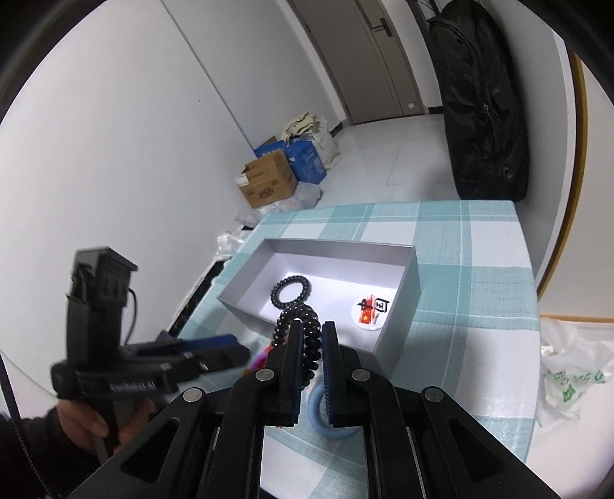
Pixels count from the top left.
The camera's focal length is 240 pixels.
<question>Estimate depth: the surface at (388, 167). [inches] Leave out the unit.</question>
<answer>50.4</answer>
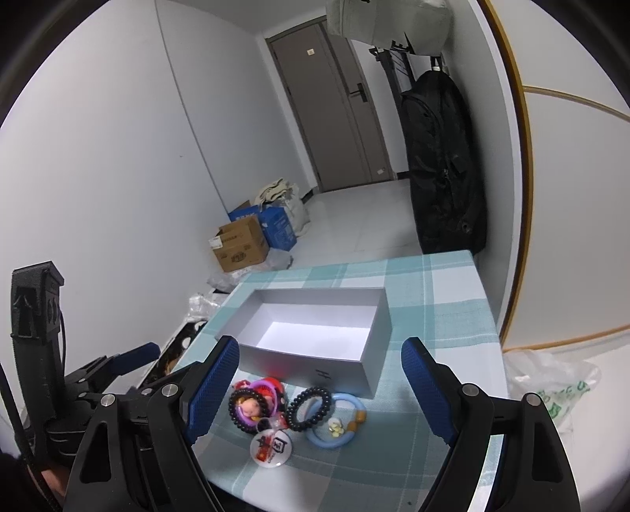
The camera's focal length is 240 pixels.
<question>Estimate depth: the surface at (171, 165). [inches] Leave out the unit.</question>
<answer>40.7</answer>
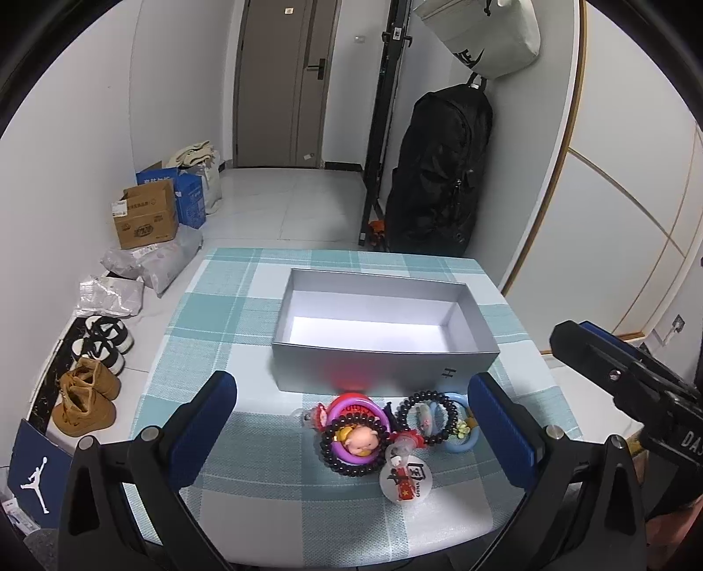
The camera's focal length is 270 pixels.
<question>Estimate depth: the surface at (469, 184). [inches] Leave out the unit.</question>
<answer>18.8</answer>
